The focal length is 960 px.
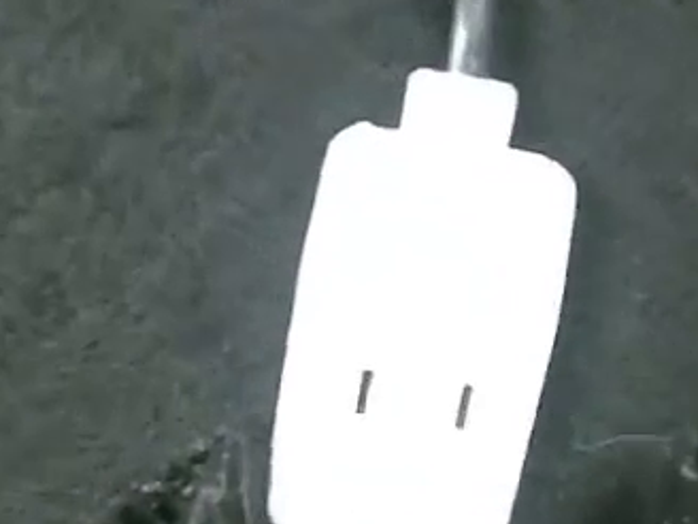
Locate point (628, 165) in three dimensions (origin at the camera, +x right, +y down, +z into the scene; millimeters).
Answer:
(37, -13, 131)

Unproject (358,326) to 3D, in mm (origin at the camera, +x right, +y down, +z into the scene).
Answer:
(1, 8, 118)

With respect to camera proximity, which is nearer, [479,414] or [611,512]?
[479,414]

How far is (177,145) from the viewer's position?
128mm

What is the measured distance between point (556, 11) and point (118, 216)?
0.206ft

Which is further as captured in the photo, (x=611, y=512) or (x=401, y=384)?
(x=611, y=512)

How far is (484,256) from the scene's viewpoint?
0.119 meters

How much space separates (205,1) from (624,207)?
0.061m

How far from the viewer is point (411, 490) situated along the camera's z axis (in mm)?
119

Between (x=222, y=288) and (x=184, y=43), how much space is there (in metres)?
0.032

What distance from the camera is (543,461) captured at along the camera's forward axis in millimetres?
138

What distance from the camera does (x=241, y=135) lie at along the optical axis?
0.420ft

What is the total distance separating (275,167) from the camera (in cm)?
12.9

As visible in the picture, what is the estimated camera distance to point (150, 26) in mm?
125

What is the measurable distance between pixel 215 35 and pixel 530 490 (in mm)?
77

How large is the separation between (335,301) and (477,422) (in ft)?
0.077

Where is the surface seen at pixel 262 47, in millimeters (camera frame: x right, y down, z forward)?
(-11, -27, 126)

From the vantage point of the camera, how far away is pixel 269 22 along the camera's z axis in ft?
0.412

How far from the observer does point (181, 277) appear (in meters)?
0.131

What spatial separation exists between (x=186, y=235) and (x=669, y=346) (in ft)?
0.226
